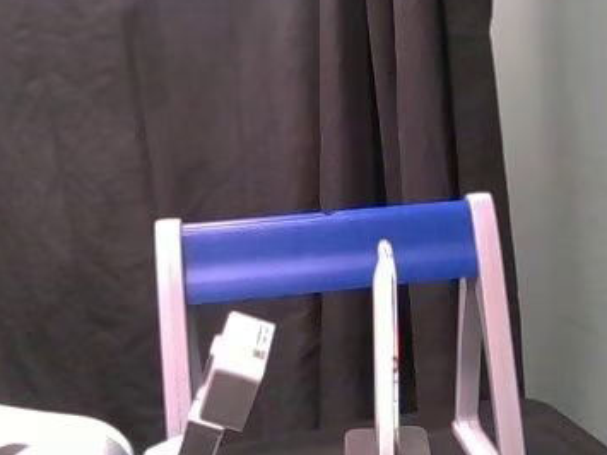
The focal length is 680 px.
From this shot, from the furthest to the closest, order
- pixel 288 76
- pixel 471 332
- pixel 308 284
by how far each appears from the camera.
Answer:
1. pixel 288 76
2. pixel 471 332
3. pixel 308 284

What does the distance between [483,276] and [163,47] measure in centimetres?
86.9

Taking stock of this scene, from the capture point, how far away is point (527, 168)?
132.9cm

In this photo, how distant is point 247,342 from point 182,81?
100.7cm

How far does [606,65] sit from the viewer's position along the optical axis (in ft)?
3.395

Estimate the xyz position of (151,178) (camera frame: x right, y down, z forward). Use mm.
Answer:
(-286, -93, 1292)

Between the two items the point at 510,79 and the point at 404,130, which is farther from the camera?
the point at 510,79

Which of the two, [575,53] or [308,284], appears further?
[575,53]

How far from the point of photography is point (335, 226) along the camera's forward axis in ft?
1.955

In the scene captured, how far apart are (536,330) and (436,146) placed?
63.7 cm

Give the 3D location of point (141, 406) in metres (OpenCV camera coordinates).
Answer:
(-0.318, 0.351, 1.357)

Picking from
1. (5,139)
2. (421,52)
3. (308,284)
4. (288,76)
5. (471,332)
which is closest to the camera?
(308,284)

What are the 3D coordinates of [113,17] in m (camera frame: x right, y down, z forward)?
(-0.352, -0.391, 1.264)

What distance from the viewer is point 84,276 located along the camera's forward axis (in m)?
1.343

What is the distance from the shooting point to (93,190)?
1.316 metres

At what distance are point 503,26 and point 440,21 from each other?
50.0 cm

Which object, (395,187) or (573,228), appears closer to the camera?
(395,187)

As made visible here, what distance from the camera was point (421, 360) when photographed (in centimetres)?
100.4

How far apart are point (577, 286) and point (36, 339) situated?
105.1cm

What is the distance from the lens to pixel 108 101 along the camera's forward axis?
128.7 centimetres

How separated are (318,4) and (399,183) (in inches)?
14.04

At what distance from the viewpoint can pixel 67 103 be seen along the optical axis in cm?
130.2

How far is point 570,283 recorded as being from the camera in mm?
1230
